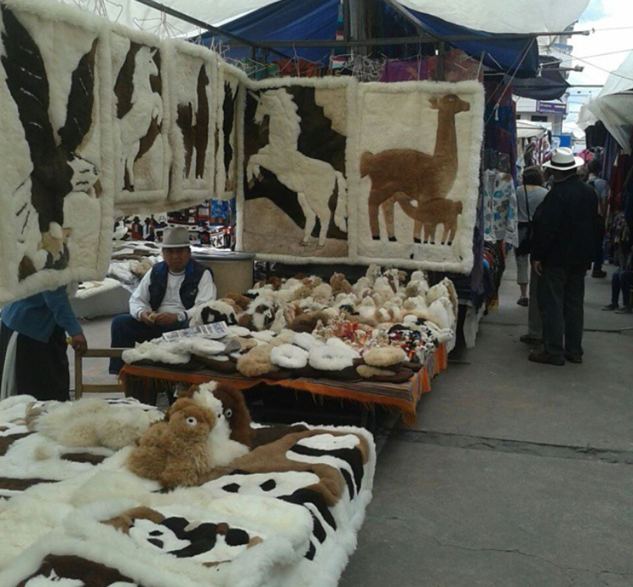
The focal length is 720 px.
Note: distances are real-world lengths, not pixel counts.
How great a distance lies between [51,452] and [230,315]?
2.21 m

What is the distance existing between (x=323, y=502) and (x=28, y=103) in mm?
1672

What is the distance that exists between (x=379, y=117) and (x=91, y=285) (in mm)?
4068

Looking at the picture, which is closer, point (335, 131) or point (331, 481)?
point (331, 481)

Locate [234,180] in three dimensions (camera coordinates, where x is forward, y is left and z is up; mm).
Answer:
(5188, 594, 816)

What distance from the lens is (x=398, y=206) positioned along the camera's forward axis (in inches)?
203

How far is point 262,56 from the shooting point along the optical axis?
5.65m

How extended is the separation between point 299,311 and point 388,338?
31.2 inches

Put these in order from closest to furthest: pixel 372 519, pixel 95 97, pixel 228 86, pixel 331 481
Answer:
1. pixel 331 481
2. pixel 95 97
3. pixel 372 519
4. pixel 228 86

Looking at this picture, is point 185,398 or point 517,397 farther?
point 517,397

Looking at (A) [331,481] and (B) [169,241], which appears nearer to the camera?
(A) [331,481]

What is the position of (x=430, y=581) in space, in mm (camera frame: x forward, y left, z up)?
(2857, -456, -1151)

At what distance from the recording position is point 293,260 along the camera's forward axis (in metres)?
5.45

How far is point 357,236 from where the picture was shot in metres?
5.29

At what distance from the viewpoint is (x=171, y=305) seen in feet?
16.1

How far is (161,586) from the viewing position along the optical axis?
165cm

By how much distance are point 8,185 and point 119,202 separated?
92 cm

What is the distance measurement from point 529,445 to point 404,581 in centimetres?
178

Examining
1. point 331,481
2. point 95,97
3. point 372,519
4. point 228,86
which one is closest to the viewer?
point 331,481

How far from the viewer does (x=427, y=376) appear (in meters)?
4.33

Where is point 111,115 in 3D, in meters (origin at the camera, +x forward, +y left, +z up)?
(2.96, 0.85, 0.74)

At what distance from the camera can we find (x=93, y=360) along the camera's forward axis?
627 centimetres

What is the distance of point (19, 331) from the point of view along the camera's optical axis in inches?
150
